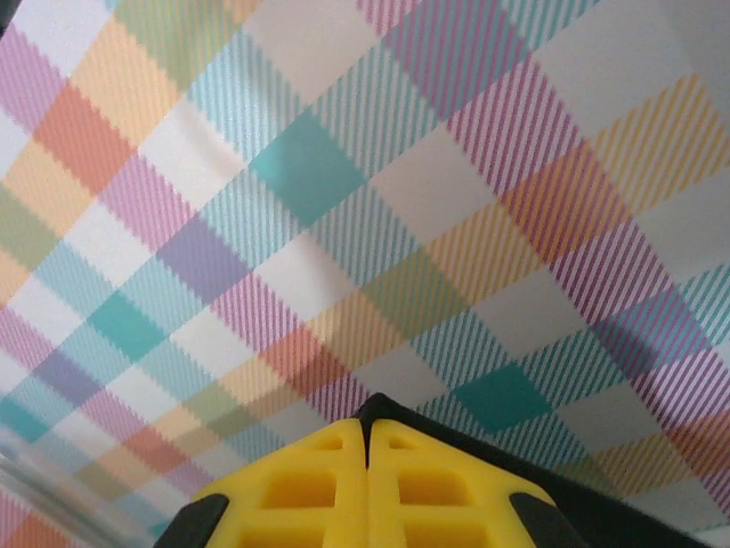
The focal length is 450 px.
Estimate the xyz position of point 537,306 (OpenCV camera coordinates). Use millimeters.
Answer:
(187, 33, 470)

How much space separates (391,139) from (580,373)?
1.089 ft

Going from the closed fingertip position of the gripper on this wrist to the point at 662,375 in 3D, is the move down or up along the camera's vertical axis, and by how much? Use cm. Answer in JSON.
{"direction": "down", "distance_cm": 7.3}

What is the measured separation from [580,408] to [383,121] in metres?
0.396

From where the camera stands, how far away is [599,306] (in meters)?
0.457

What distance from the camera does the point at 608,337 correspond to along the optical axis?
47.2 cm

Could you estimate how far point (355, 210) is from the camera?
0.455 meters

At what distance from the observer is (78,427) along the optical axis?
2.381 ft

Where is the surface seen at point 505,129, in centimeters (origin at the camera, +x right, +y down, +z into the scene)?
(12.9, -12.8, 39.3)

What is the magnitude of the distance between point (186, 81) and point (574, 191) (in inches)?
14.80

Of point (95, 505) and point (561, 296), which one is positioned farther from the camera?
point (95, 505)

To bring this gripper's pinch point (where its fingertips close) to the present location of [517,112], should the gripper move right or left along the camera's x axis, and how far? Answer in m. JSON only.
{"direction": "right", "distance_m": 0.134}

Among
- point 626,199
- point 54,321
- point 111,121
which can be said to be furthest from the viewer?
point 54,321

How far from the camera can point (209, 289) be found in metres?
0.538

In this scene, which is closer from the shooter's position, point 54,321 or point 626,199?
point 626,199

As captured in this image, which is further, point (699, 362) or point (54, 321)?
point (54, 321)

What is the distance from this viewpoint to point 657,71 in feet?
1.152

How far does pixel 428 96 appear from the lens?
0.391m

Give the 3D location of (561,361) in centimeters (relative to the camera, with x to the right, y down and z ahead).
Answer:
(22.5, 9.5, 49.6)

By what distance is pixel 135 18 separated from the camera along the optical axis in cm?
40.3

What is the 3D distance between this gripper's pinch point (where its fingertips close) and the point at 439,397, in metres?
0.486

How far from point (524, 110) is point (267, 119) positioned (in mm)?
233

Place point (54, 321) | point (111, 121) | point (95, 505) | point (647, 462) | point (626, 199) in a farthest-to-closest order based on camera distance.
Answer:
point (95, 505), point (54, 321), point (647, 462), point (111, 121), point (626, 199)

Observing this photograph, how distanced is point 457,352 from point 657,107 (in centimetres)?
30.2

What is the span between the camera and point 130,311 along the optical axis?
578mm

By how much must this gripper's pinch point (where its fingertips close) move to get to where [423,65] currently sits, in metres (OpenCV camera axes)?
(0.053, -0.214, 0.287)

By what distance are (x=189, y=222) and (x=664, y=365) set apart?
1.766 feet
